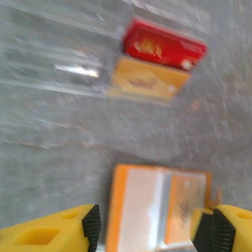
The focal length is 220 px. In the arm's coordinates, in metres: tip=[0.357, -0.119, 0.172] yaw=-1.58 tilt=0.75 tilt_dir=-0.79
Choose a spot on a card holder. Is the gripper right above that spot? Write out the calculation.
Card holder: at (145, 213)
Where the gripper would land: (74, 174)
Error right in the picture ≈ 0.078 m
Error up in the picture ≈ -0.051 m
Picture right, in the arm's axes = (cos(yaw), sin(yaw)) = (cos(-1.58), sin(-1.58)) = (-0.009, -1.000)
Picture up, in the arm's axes = (-sin(yaw), cos(yaw)) = (1.000, -0.009)
Move = error right * picture right + error up * picture up = 0.078 * (-0.009, -1.000) + (-0.051) * (1.000, -0.009) = (-0.052, -0.078) m
Target = tip + move = (0.357, -0.119) + (-0.052, -0.078) = (0.305, -0.197) m
Length of the move = sqrt((-0.052)^2 + (-0.078)^2) = 0.094 m
Lined up (within 0.02 m)? 0.094 >= 0.02, so no
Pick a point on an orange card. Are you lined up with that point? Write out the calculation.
Orange card: at (145, 83)
Where the gripper would land: (74, 174)
Error right in the picture ≈ 0.069 m
Error up in the picture ≈ 0.099 m
Picture right, in the arm's axes = (cos(yaw), sin(yaw)) = (cos(-1.58), sin(-1.58)) = (-0.009, -1.000)
Picture up, in the arm's axes = (-sin(yaw), cos(yaw)) = (1.000, -0.009)
Move = error right * picture right + error up * picture up = 0.069 * (-0.009, -1.000) + 0.099 * (1.000, -0.009) = (0.098, -0.070) m
Target = tip + move = (0.357, -0.119) + (0.098, -0.070) = (0.455, -0.189) m
Length of the move = sqrt(0.098^2 + (-0.070)^2) = 0.120 m
Lined up (within 0.02 m)? 0.120 >= 0.02, so no
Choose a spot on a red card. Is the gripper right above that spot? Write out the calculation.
Red card: at (164, 45)
Where the gripper would land: (74, 174)
Error right in the picture ≈ 0.071 m
Error up in the picture ≈ 0.129 m
Picture right, in the arm's axes = (cos(yaw), sin(yaw)) = (cos(-1.58), sin(-1.58)) = (-0.009, -1.000)
Picture up, in the arm's axes = (-sin(yaw), cos(yaw)) = (1.000, -0.009)
Move = error right * picture right + error up * picture up = 0.071 * (-0.009, -1.000) + 0.129 * (1.000, -0.009) = (0.128, -0.072) m
Target = tip + move = (0.357, -0.119) + (0.128, -0.072) = (0.485, -0.191) m
Length of the move = sqrt(0.128^2 + (-0.072)^2) = 0.147 m
Lined up (within 0.02 m)? 0.147 >= 0.02, so no
